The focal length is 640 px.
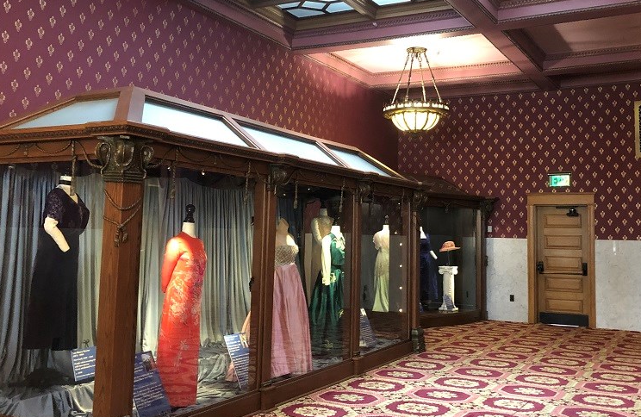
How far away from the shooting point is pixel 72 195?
13.2ft

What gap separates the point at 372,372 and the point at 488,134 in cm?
602

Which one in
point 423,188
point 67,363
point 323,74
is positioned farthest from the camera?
point 323,74

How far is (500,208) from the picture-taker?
35.5 ft

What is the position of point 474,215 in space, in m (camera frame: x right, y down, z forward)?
(2.56, 0.12, 10.57)

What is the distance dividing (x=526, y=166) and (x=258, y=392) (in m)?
7.32

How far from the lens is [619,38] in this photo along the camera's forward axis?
27.9 ft

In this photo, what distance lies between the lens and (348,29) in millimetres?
8268

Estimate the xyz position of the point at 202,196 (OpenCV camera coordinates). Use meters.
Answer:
(-0.80, -0.08, 4.43)

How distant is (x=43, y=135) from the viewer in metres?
3.96

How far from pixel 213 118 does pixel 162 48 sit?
2371 millimetres

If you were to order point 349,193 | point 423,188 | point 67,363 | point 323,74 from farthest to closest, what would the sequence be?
point 323,74
point 423,188
point 349,193
point 67,363

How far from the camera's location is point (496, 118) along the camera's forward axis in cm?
1093

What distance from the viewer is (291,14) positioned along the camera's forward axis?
8.27 meters

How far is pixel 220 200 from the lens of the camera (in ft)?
15.0

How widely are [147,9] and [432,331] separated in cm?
581

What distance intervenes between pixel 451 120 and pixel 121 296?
8639 mm

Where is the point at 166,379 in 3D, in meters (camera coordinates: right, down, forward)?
(-0.98, 1.09, 4.17)

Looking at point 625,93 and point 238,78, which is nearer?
point 238,78

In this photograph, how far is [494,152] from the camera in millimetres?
10928

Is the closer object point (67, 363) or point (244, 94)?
point (67, 363)

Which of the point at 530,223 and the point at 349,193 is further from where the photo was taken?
the point at 530,223

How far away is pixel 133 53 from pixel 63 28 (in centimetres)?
80
